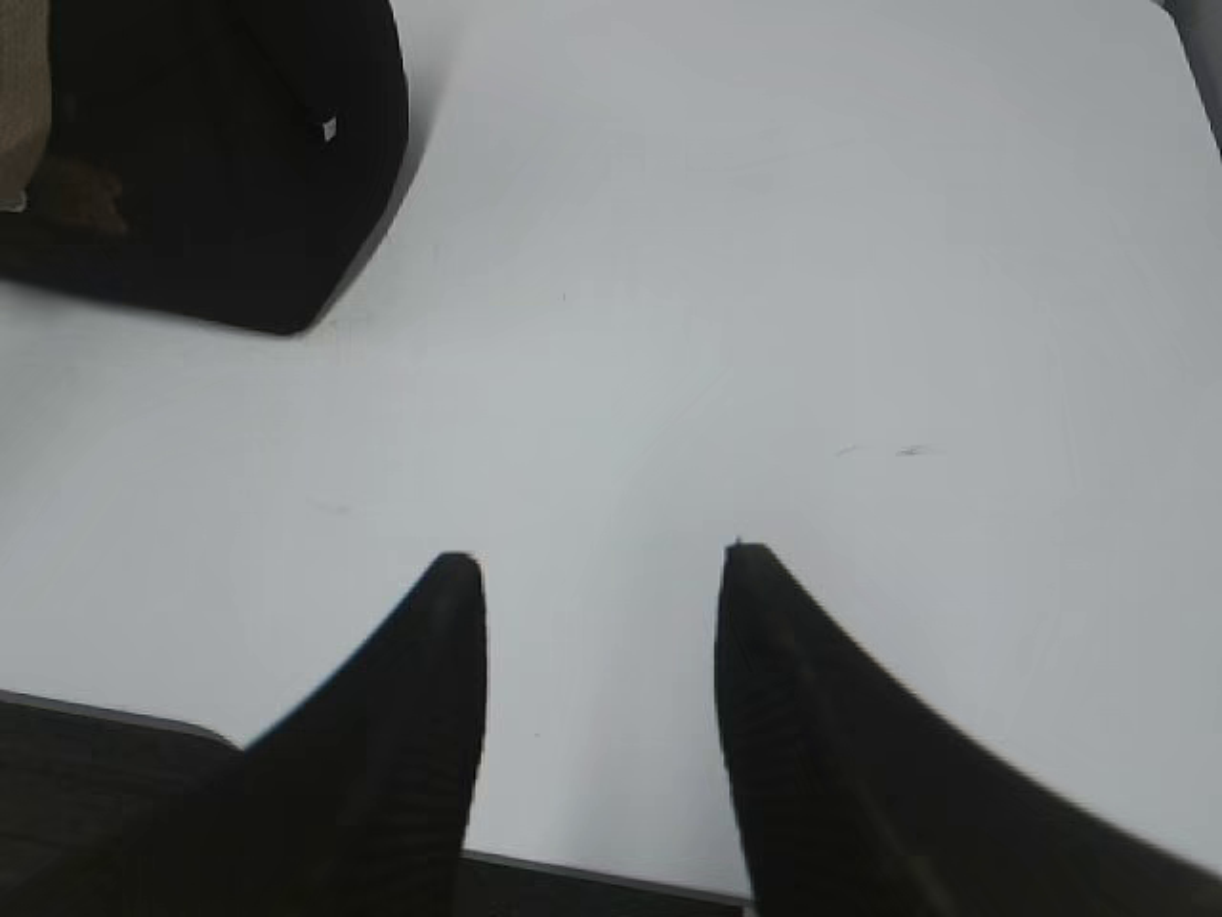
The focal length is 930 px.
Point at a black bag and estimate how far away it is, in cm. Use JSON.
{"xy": [209, 153], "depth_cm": 36.9}
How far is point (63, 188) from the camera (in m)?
0.383
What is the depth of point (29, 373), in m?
0.405
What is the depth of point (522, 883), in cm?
30.0
